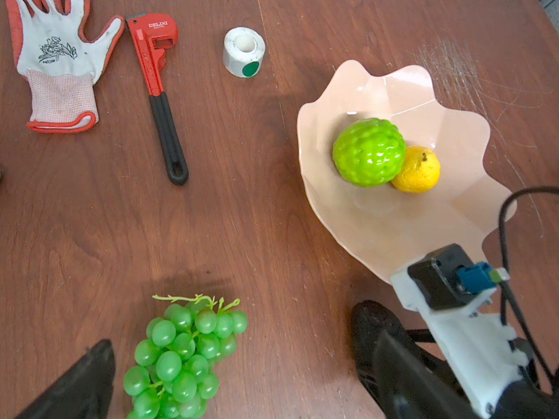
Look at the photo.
In a horizontally flipped, selfie-style version of this photo, is the fruit bowl seen at 386,224 on the right or left?
=> Left
Suppose you stand behind the camera facing the same way. Which shoulder, right or left, is the fruit bowl seen at 386,224 closer to?
=> Right
Scanning sideways across the image, starting from which edge, left or right, would the bumpy lime-green ball turn up later?
=> Left
